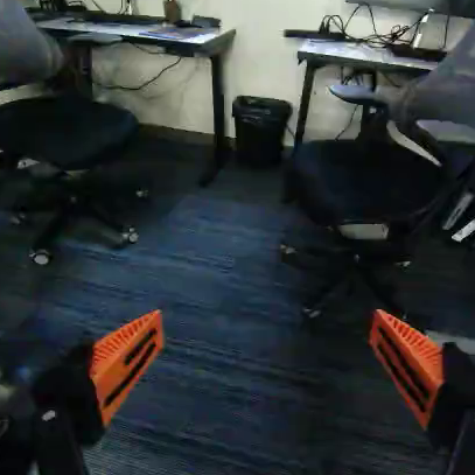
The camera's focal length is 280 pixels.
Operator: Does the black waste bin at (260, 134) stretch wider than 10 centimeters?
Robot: Yes.
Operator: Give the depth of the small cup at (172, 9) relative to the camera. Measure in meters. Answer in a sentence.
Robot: From the viewpoint of this photo, the small cup at (172, 9) is 1.576 meters away.
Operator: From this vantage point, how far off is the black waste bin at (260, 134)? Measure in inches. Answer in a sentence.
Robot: The camera is separated from the black waste bin at (260, 134) by 71.4 inches.
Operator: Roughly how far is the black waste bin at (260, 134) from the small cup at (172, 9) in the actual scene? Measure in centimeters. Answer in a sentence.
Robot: As the crow flies, the black waste bin at (260, 134) to the small cup at (172, 9) is 84.1 centimeters.
